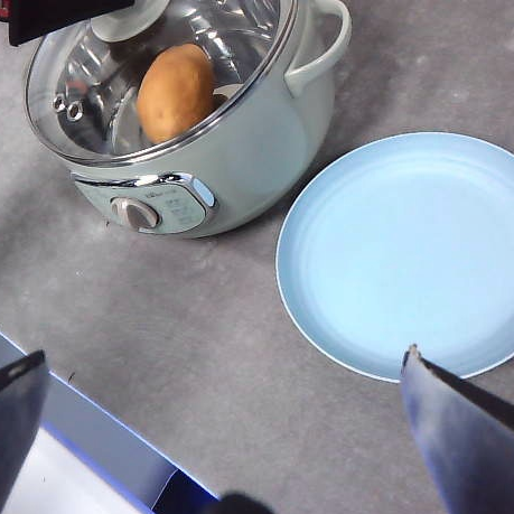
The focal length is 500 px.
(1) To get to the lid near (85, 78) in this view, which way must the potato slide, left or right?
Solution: left
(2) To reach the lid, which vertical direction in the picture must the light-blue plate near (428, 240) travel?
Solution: up
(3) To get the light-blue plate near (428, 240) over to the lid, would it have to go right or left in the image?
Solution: left
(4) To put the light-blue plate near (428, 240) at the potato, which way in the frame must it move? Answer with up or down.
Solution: up
